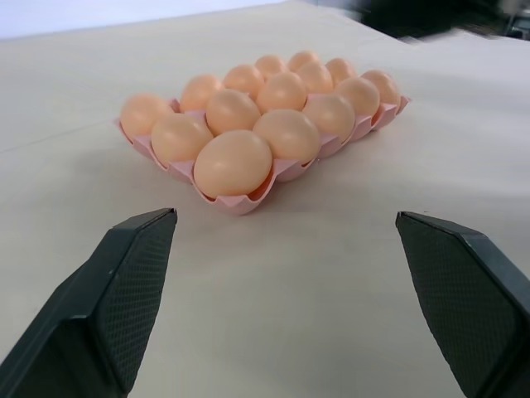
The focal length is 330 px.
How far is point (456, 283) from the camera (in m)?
0.072
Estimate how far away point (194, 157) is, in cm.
18.0
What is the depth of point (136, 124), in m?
0.199
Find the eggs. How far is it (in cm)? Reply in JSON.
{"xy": [233, 162], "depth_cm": 17.3}
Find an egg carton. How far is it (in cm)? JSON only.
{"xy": [238, 201], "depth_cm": 17.5}
